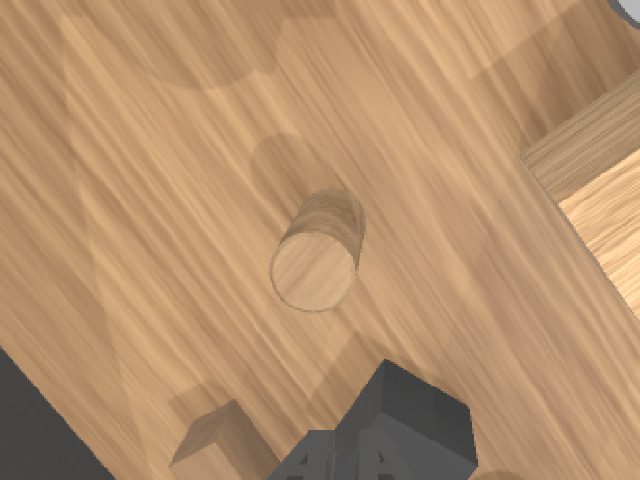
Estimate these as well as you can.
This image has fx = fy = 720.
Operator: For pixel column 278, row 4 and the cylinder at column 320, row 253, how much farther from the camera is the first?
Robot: 0.044 meters
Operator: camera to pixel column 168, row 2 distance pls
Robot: 0.290 meters
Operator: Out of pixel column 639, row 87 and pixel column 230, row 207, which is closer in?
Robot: Pixel column 639, row 87
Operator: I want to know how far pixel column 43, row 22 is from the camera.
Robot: 0.298 meters
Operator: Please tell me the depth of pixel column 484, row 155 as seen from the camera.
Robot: 0.292 meters
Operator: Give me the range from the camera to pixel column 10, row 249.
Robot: 0.329 meters
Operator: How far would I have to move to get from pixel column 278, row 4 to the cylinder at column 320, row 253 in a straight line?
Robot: 0.107 meters
